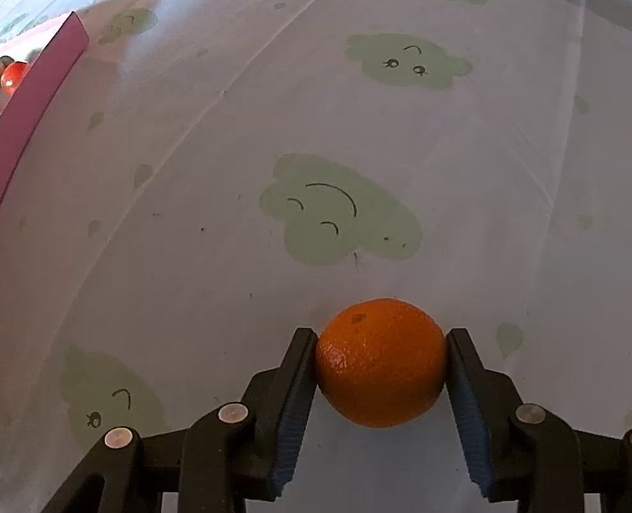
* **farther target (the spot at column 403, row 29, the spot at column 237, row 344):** the spot at column 403, row 29
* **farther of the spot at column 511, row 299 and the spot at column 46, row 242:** the spot at column 46, row 242
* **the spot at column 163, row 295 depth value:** 6.0 inches
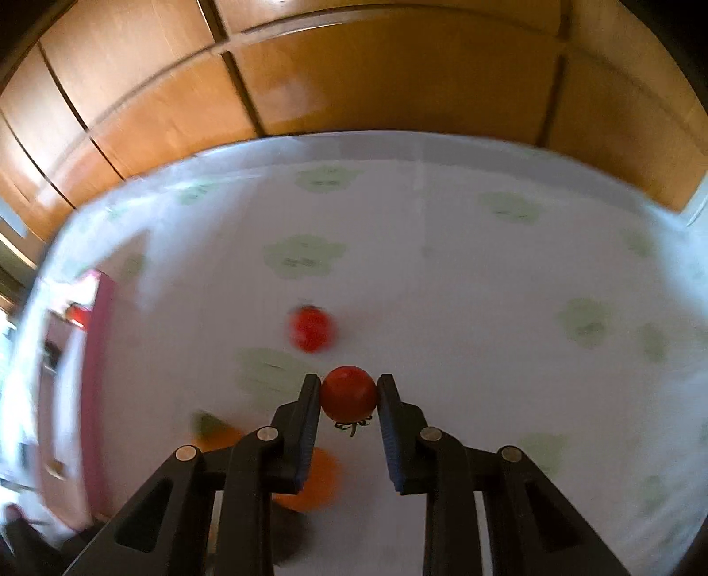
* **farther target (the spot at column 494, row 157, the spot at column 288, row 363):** the spot at column 494, row 157
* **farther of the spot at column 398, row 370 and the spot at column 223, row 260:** the spot at column 223, row 260
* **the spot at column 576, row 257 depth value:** 7.1 inches
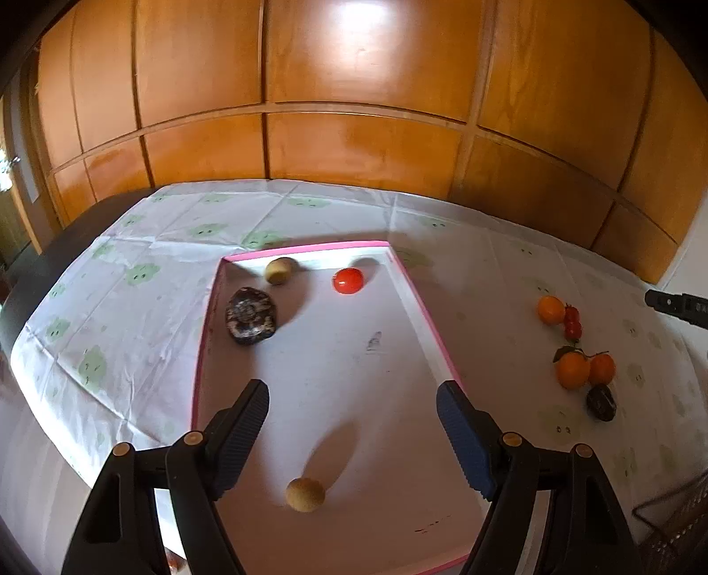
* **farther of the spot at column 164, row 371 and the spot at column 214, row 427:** the spot at column 164, row 371
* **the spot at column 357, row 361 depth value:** 8.8 inches
